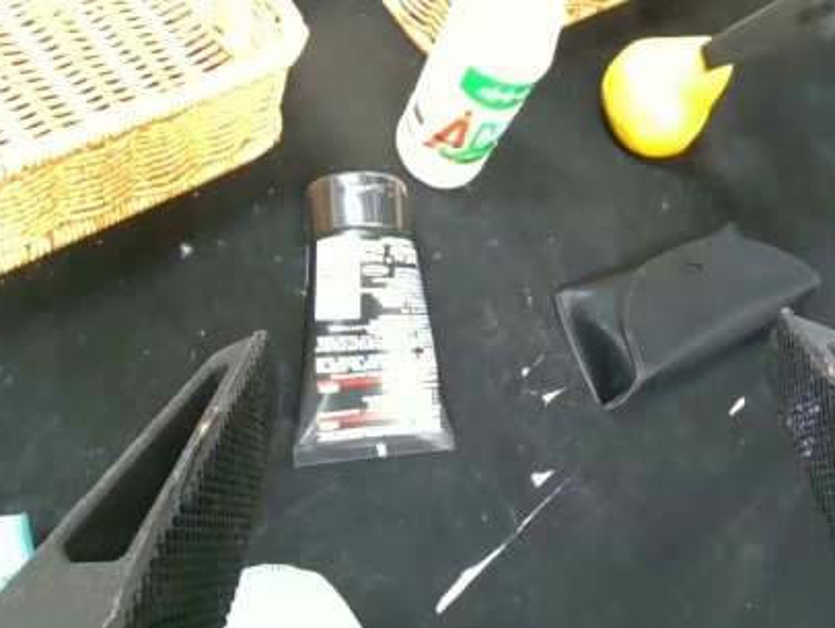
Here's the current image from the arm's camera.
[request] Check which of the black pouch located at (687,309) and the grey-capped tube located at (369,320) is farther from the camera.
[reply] the black pouch
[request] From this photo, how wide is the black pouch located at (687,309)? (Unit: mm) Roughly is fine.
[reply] approx. 67 mm
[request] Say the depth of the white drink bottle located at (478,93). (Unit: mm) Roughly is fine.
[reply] approx. 308 mm
